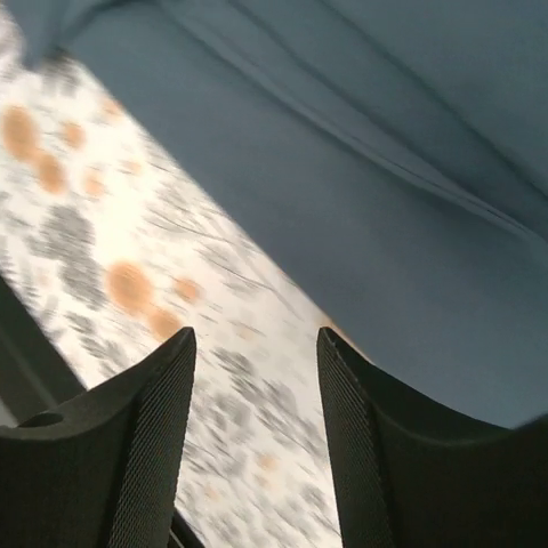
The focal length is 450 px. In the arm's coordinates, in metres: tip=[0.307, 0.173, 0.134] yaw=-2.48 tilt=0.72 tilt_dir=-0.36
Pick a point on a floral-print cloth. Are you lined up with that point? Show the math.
Floral-print cloth: pixel (107, 242)
Going straight down, the gripper lands at: (346, 261)
Error right in the picture ≈ -0.178 m
Error up in the picture ≈ -0.005 m, ignoring height (the point only appears above the landing spot because of the viewpoint)
Picture right, in the arm's axes = (cos(yaw), sin(yaw)) = (cos(-2.48), sin(-2.48)) = (-0.789, -0.614)
Picture up, in the arm's axes = (-sin(yaw), cos(yaw)) = (0.614, -0.789)
Move = error right · picture right + error up · picture up = -0.178 · (-0.789, -0.614) + (-0.005) · (0.614, -0.789) = (0.137, 0.113) m
Target = tip + move = (0.307, 0.173) + (0.137, 0.113) = (0.444, 0.286) m
Distance to move = √(0.137² + 0.113²) = 0.178 m
Lined up (within 0.02 m)? 0.178 ≥ 0.02, so no
